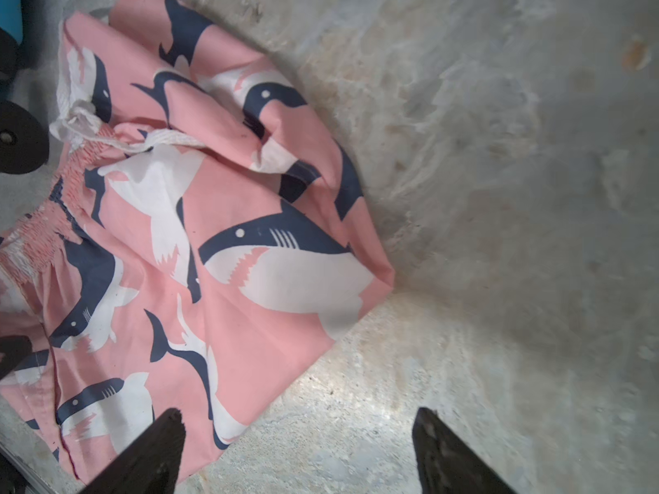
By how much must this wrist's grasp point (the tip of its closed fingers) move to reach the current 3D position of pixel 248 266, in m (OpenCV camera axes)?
(-0.026, -0.047, 0.041)

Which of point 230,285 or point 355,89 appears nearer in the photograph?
point 230,285

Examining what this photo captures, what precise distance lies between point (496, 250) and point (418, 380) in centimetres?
7.1

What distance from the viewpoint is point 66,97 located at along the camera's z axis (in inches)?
6.97

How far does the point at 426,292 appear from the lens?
148 millimetres

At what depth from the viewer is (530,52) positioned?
13.6cm

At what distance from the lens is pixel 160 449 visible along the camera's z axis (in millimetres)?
68

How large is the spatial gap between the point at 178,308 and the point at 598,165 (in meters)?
0.23

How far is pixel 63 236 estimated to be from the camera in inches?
7.69

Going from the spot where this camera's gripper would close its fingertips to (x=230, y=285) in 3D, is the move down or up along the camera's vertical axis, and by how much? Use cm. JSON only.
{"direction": "up", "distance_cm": 3.8}

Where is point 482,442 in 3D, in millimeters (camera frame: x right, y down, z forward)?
(73, 89, 141)

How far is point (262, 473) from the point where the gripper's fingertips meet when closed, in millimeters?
128

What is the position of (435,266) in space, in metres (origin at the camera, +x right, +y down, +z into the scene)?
(0.051, 0.010, 0.147)

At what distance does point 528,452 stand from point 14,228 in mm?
380

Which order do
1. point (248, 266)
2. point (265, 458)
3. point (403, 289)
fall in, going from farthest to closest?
point (265, 458), point (403, 289), point (248, 266)

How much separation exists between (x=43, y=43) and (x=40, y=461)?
41.7 cm

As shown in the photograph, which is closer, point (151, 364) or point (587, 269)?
point (587, 269)

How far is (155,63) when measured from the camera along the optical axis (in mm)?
146

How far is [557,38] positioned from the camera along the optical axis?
134 millimetres

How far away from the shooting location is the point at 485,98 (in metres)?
0.14

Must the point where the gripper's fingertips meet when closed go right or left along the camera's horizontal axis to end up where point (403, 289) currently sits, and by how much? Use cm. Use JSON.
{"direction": "right", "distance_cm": 5.2}

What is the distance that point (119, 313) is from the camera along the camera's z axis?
0.20 meters

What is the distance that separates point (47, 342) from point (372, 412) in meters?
0.28

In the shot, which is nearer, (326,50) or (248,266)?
(248,266)

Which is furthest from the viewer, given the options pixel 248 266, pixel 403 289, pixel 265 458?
pixel 265 458

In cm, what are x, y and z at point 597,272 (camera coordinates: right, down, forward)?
(10.8, 1.0, 13.0)

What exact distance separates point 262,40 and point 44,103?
0.796ft
